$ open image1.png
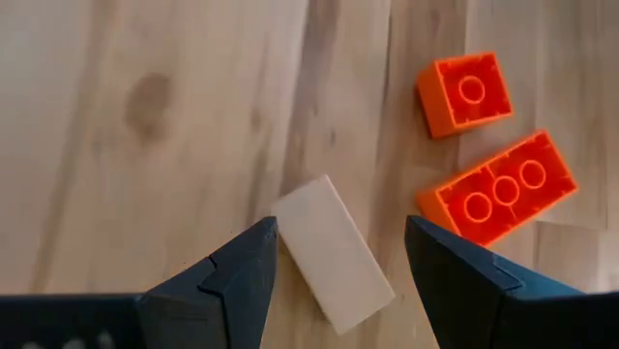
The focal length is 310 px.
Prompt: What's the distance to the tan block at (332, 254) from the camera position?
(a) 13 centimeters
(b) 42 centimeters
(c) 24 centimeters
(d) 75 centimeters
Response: a

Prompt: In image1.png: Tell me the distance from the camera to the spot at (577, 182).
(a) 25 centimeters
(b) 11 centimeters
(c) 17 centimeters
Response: c

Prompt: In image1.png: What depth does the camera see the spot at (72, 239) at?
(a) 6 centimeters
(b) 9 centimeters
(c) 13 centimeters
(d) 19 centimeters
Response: c

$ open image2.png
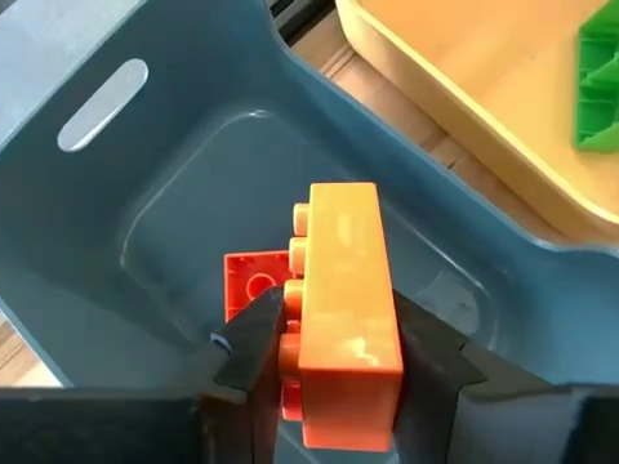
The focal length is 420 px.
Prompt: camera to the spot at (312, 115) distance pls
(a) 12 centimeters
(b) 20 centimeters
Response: b

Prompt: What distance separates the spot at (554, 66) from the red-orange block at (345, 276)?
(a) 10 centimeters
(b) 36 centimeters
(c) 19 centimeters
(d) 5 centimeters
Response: c

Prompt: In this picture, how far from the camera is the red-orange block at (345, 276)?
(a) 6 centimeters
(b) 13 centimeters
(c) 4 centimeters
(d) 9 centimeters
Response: d

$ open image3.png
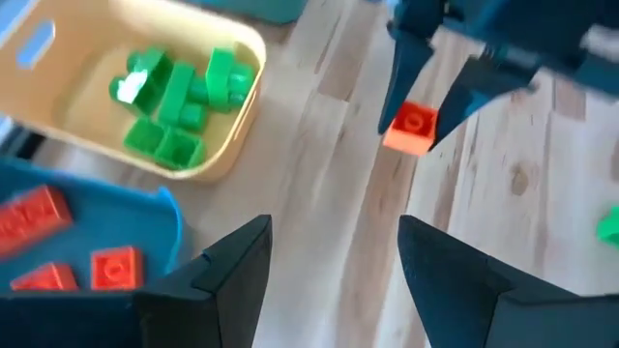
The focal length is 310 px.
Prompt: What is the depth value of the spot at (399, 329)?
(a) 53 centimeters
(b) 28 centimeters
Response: b

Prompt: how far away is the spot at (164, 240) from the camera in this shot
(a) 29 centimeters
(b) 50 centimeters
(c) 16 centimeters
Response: a

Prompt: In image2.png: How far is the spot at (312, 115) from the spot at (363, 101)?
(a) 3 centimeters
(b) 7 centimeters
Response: a

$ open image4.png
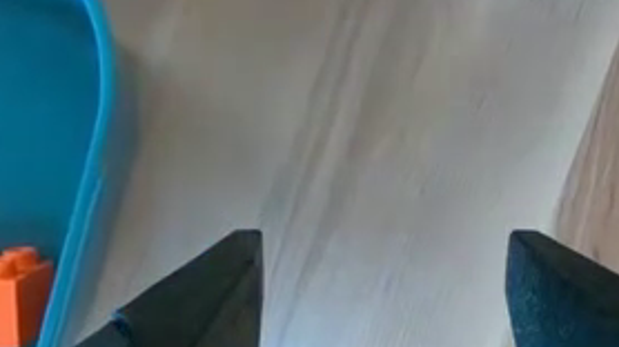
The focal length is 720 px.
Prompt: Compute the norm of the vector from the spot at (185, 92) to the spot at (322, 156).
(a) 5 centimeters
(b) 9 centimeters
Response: a

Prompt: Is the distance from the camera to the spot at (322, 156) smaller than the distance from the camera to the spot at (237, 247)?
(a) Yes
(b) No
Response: b

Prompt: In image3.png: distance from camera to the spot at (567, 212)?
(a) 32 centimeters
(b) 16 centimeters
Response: a

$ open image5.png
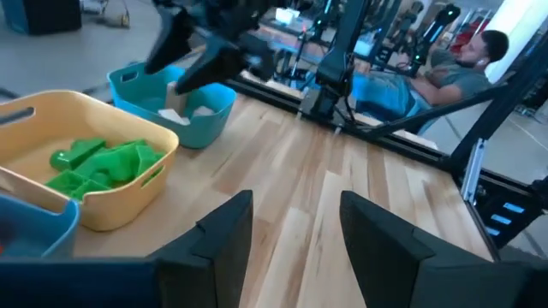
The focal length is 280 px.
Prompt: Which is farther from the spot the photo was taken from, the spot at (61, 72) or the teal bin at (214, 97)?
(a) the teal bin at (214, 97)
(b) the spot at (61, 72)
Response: b

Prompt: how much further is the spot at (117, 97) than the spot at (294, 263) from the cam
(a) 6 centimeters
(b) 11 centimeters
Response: b

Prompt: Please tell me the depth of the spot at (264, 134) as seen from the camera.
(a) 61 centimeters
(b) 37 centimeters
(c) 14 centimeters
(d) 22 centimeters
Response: a

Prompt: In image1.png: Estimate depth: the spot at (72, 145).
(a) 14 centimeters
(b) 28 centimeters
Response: a

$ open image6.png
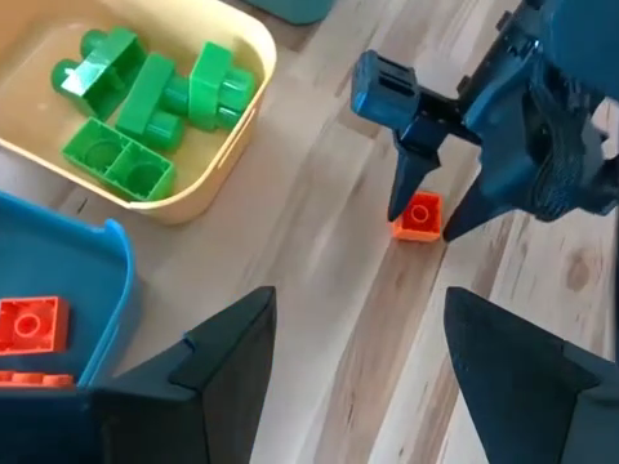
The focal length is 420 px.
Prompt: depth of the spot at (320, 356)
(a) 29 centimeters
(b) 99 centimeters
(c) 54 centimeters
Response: a

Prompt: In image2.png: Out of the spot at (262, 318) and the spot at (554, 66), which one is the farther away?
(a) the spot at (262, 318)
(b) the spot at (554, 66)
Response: b

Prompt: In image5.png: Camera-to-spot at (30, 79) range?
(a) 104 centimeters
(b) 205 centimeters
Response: b

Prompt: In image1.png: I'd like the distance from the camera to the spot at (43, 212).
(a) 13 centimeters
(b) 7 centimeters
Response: a

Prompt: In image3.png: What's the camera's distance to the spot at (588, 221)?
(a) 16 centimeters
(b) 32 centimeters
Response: b

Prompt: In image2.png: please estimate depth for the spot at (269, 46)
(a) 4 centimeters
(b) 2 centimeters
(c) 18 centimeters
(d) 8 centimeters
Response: c

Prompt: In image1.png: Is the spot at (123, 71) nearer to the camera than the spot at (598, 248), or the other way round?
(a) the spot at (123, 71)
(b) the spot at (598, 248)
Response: a

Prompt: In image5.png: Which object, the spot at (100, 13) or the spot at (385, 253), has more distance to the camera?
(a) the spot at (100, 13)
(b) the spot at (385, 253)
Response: a

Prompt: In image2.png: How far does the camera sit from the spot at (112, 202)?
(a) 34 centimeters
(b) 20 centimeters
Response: b

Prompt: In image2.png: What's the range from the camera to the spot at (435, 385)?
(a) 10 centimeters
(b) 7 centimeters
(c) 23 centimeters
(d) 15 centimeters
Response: b

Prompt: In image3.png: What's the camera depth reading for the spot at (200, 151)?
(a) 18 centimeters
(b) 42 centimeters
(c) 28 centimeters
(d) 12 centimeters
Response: c

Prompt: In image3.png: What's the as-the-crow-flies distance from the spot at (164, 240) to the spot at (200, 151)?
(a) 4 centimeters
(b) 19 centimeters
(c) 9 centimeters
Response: c

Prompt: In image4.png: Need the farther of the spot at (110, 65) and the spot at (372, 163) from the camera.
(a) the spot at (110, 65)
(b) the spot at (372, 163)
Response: b

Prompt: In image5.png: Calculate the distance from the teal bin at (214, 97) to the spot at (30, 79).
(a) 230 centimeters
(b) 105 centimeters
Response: a

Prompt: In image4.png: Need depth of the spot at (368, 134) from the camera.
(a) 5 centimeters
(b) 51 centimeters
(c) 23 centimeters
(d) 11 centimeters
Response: c

